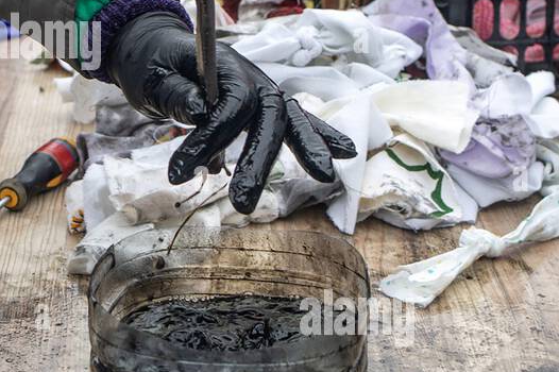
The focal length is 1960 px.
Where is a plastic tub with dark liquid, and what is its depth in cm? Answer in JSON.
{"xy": [229, 338], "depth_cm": 115.7}
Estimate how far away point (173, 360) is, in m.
1.109
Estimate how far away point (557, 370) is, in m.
1.207
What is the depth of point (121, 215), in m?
1.362
